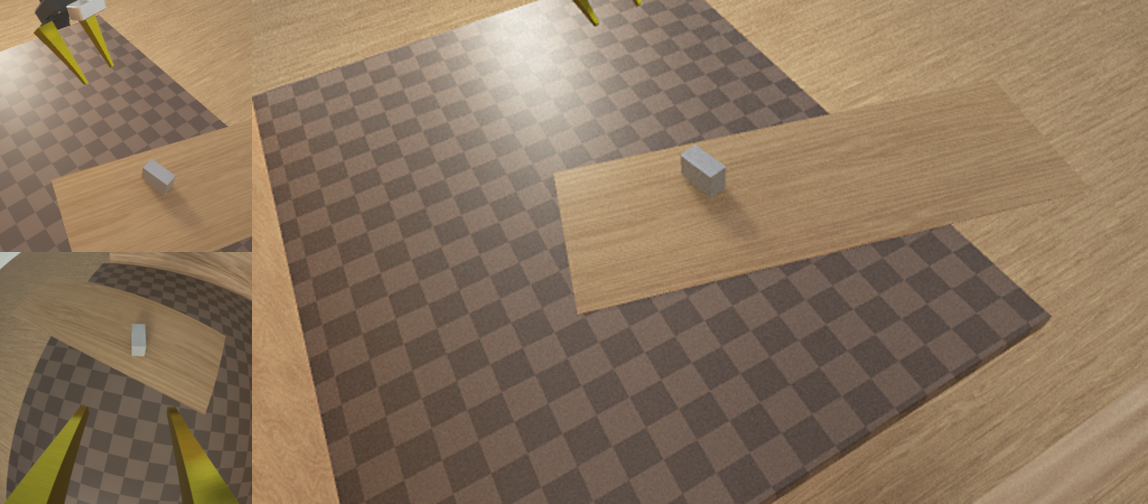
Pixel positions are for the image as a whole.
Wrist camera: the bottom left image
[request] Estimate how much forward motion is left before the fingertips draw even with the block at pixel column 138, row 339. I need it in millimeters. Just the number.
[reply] 208
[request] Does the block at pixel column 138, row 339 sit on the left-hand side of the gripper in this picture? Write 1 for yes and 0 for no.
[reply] 0
